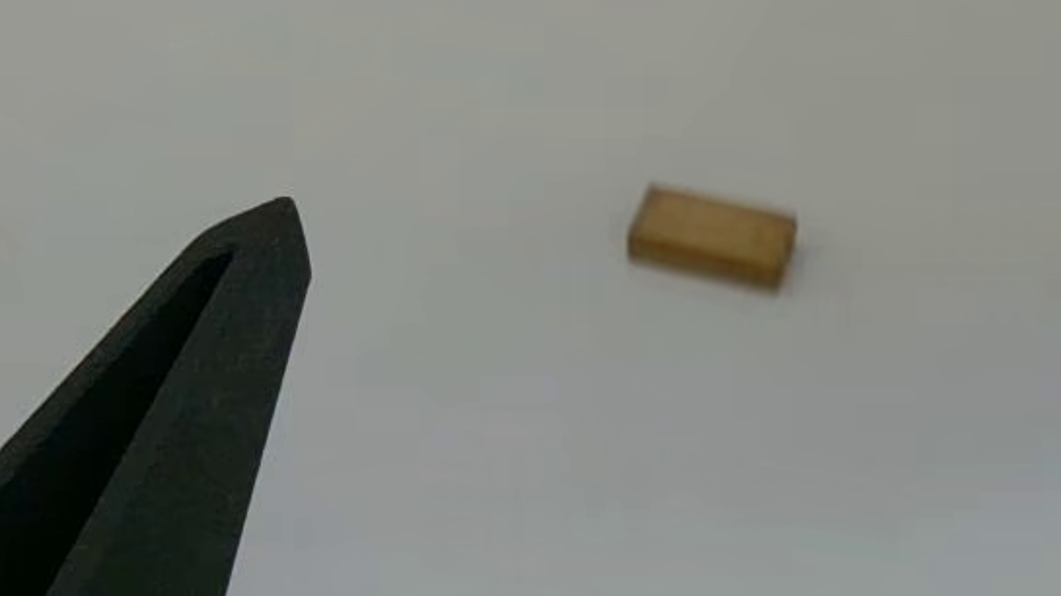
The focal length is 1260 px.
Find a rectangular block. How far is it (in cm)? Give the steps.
Location: (707, 236)
Opposite edges: (636, 221), (788, 252)
Span in pixels = √((788 - 636)² + (252 - 221)²) = 155 px
Actual span ≈ 5.7 cm
Depth = focal length · actual span / span in pixels = 1260 · 5.7 / 155 = 46.3 cm
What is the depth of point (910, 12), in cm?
58.8
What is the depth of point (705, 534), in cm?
38.0
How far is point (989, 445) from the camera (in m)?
0.40
